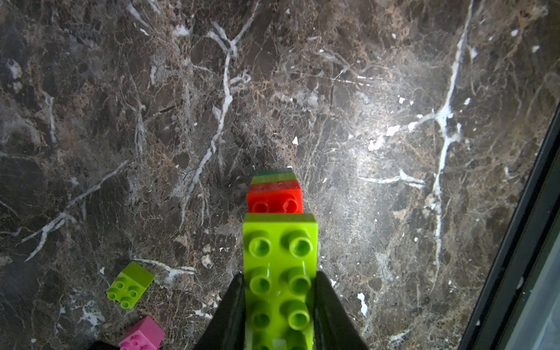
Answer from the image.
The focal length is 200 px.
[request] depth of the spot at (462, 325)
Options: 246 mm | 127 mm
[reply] 246 mm
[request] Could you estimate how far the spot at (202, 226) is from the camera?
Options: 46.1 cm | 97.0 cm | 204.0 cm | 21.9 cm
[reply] 21.9 cm
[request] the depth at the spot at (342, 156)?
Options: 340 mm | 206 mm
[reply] 206 mm
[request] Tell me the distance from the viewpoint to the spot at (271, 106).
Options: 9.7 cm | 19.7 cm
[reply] 19.7 cm
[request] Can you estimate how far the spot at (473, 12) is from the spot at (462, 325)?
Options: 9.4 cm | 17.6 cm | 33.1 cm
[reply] 33.1 cm
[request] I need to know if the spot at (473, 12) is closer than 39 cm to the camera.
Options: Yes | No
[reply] Yes
